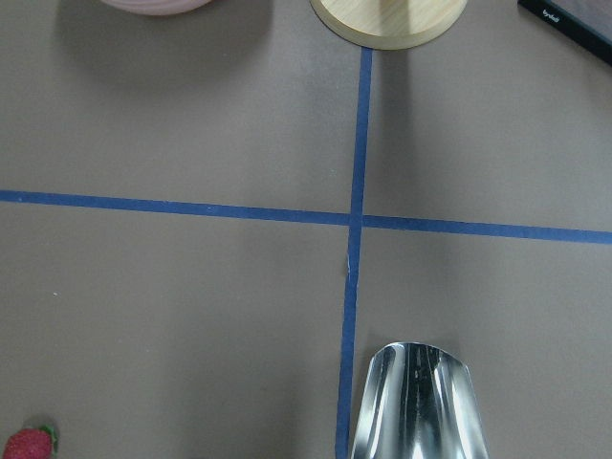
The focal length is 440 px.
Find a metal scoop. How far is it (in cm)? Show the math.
Location: (419, 410)
Edges: (362, 400), (474, 400)
Apparent size = 474 - 362 = 112 px
Actual size ≈ 8.2 cm
Depth = focal length * actual size / apparent size = 440 * 8.2 / 112 = 32.2 cm
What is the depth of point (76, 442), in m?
0.340
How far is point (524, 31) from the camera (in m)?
0.390
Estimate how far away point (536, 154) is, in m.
0.369
